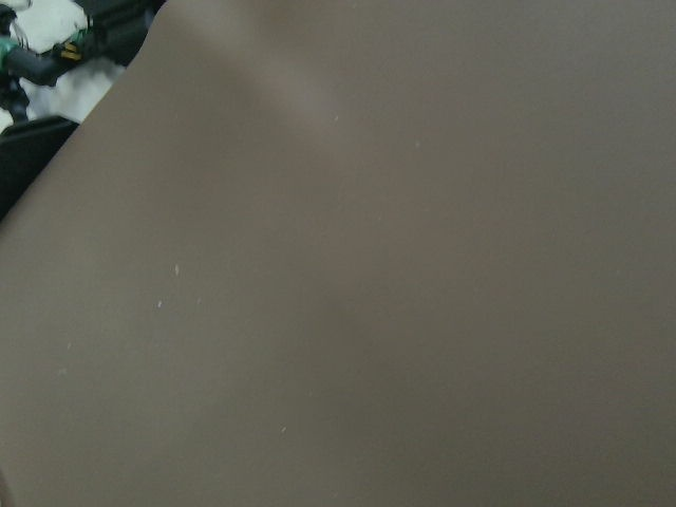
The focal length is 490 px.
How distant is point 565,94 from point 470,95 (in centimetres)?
6.1

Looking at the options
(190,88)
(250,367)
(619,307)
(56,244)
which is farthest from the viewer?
(56,244)

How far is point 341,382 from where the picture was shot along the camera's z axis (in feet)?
1.158

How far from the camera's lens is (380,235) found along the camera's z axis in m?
0.357

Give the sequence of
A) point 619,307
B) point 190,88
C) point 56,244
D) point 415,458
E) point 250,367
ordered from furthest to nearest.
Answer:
point 56,244
point 190,88
point 250,367
point 415,458
point 619,307

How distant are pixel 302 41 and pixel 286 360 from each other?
0.259 metres

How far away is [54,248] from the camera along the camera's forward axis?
49.0 centimetres

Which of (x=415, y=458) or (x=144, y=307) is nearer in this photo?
(x=415, y=458)

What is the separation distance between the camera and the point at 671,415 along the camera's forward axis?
27.4 cm

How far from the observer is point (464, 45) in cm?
35.2

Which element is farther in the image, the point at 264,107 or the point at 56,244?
the point at 56,244

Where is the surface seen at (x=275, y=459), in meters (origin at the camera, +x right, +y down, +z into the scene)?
(-0.047, 0.151, 0.365)

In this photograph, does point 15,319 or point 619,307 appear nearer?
point 619,307

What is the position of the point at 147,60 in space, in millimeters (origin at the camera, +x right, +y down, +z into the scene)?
(-183, -187, 469)

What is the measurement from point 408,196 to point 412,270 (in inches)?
2.11

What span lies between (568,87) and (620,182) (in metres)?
0.071

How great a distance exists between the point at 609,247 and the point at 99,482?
444 millimetres

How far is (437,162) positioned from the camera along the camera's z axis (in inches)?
13.67

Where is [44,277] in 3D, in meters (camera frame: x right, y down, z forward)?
(-0.293, 0.021, 0.490)

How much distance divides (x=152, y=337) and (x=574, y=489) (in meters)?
0.337

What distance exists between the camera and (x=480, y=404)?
1.032 feet

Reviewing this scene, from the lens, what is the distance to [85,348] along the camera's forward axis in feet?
1.495

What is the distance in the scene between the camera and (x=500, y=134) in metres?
0.333
